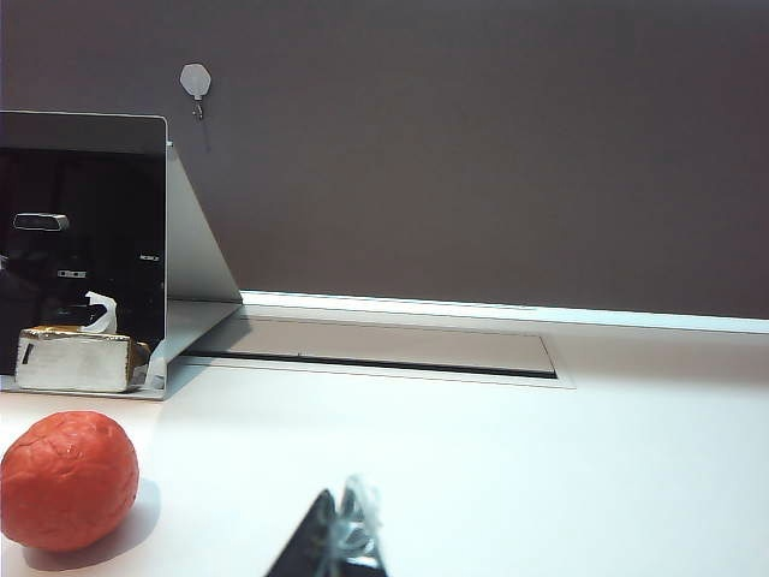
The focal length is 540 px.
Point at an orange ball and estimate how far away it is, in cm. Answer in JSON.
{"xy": [70, 471], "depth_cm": 28.5}
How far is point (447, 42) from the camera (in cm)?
53.3
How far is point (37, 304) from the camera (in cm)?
46.4
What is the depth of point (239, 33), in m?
0.541
